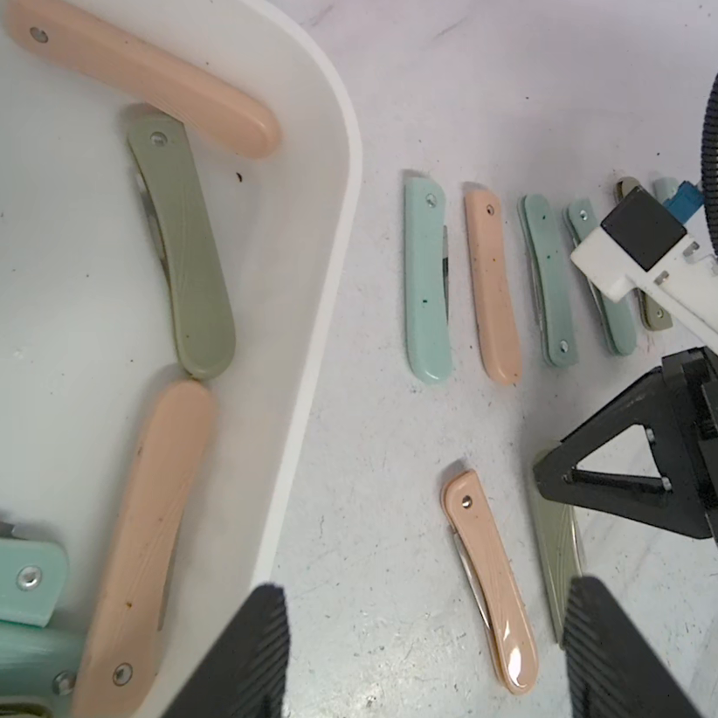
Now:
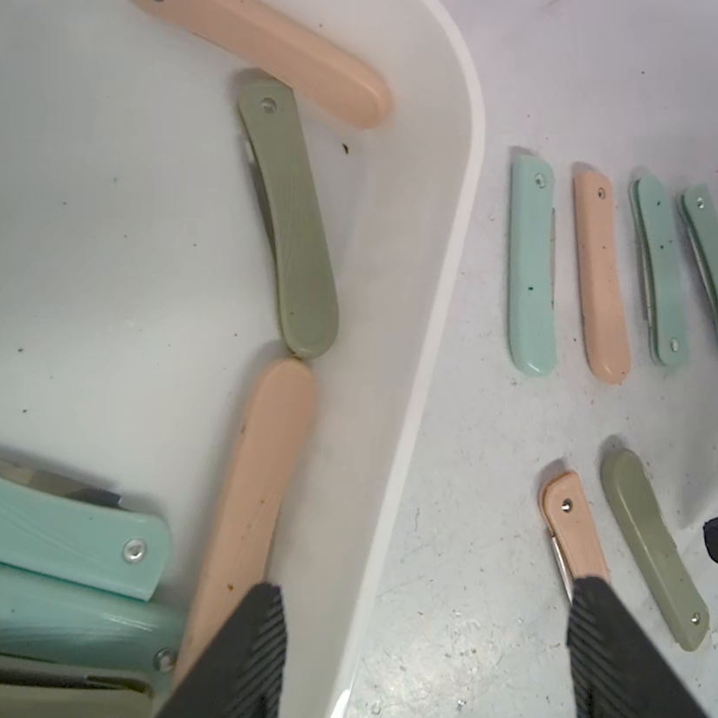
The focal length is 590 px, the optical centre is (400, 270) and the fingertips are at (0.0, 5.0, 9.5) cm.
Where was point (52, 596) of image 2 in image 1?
out of view
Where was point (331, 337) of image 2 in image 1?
[228, 357]
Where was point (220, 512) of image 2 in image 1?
[118, 533]
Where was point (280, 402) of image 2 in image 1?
[179, 422]
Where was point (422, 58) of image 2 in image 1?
[303, 92]
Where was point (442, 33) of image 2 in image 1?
[318, 69]
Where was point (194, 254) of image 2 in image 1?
[86, 284]
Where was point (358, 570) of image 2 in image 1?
[249, 574]
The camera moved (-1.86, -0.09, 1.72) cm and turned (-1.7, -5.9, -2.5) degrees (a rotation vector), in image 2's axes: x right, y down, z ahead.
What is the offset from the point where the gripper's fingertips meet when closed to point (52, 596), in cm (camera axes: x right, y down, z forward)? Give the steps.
In image 1: out of view, so can't triangulate
Depth by eye ≈ 16.6 cm
Right of the camera ≈ -9.8 cm
Down from the camera ≈ 8.6 cm
Offset = (right, down, depth) − fingertips = (-9.8, 8.6, 16.6) − (0.0, 5.0, 9.5) = (-9.8, 3.6, 7.1) cm
Between the fingers? no
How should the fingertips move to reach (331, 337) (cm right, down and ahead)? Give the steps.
In image 1: (228, 357)
Lens distortion: small
Without the rotation = (228, 357) rotated by (1.7, 5.9, 2.5) degrees = (290, 331)
Parallax in x = 290 − 331 = -41 px
Pixels from centre = 290 − 400 = -110 px
Depth = (focal length × move right − pixels from centre × move ahead) / parallax = (590 × (-1.86) − (-110) × 1.72) / (-41) = (-1097.4 − (-189.2)) / (-41) = -908.2 / (-41) = 22.2 cm
Right of the camera = (x − centre x) × depth / focal length = (331 − 400) × 22.2 / 590 = -2.6 cm
Down from the camera = (y − centre y) × depth / focal length = (337 − 270) × 22.2 / 590 = 2.5 cm
Offset = (right, down, depth) − fingertips = (-2.6, 2.5, 22.2) − (0.0, 5.0, 9.5) = (-2.6, -2.5, 12.7) cm
Between the fingers? no
